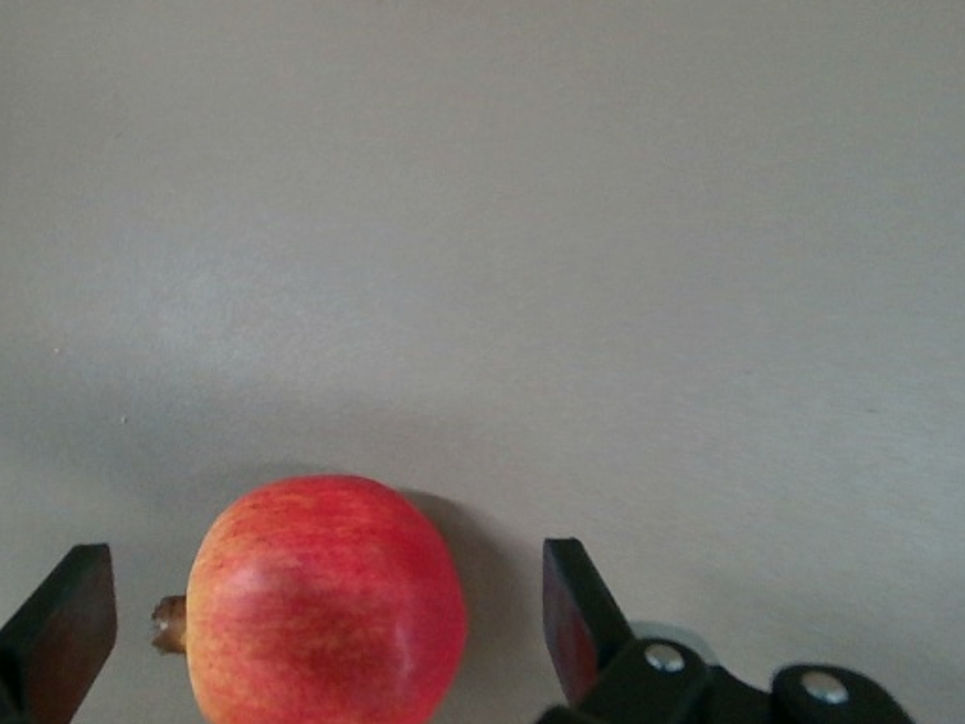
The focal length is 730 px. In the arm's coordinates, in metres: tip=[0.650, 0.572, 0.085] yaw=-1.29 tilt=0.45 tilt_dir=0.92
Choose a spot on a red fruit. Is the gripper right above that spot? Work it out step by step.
Red fruit: pixel (317, 626)
Where the gripper would land: (356, 547)
Error right in the picture ~ -0.008 m
Error up in the picture ~ -0.017 m
Picture right, in the arm's axes = (cos(yaw), sin(yaw)) = (cos(-1.29), sin(-1.29)) = (0.277, -0.961)
Picture up, in the arm's axes = (-sin(yaw), cos(yaw)) = (0.961, 0.277)
Move = error right * picture right + error up * picture up = -0.008 * (0.277, -0.961) + (-0.017) * (0.961, 0.277) = (-0.019, 0.003) m
Goal = tip + move = (0.650, 0.572) + (-0.019, 0.003) = (0.631, 0.575) m
Length of the move = sqrt((-0.019)**2 + 0.003**2) = 0.019 m
Lined up (within 0.02 m)? 0.019 < 0.02, so yes
